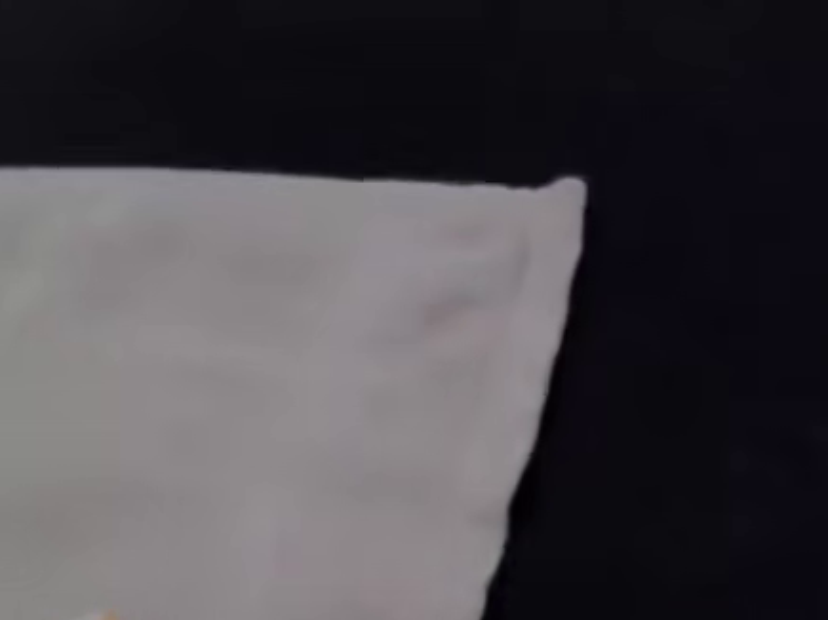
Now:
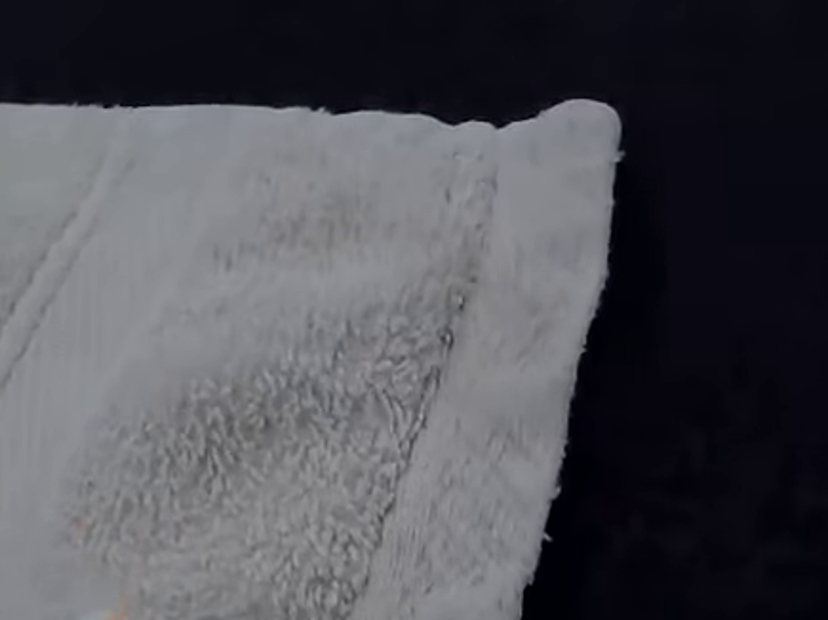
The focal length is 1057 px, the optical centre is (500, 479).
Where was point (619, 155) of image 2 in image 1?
[586, 203]
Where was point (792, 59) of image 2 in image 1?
[675, 147]
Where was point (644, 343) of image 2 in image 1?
[596, 282]
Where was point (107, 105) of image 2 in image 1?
[324, 180]
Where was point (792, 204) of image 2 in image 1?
[666, 220]
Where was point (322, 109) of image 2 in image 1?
[444, 184]
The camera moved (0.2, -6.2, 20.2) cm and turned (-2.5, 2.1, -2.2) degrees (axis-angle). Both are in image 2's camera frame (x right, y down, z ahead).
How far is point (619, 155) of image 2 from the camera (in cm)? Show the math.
In image 1: (586, 203)
Lens distortion: too large to triangulate
Depth by eye ≈ 17.0 cm
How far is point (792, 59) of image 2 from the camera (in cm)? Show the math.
In image 1: (675, 147)
Lens distortion: too large to triangulate
Depth by eye ≈ 18.4 cm
